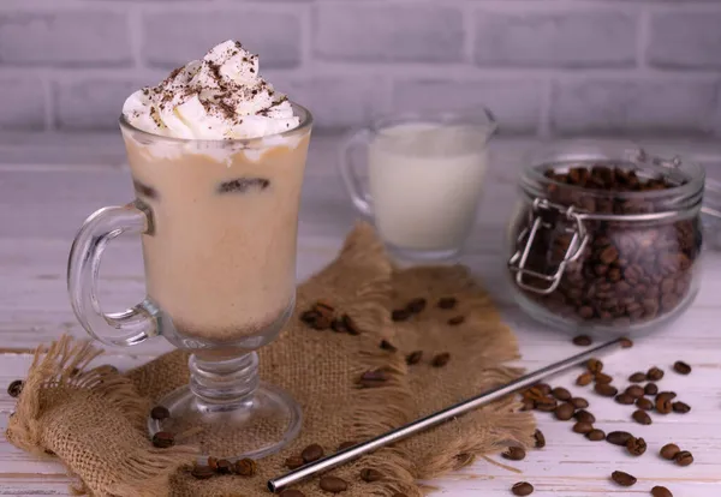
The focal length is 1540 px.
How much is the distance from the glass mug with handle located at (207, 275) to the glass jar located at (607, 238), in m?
around 0.223 metres
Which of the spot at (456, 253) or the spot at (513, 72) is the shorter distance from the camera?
the spot at (456, 253)
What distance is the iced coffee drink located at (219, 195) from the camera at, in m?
around 0.665 metres
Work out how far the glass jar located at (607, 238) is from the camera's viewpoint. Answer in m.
around 0.788 metres
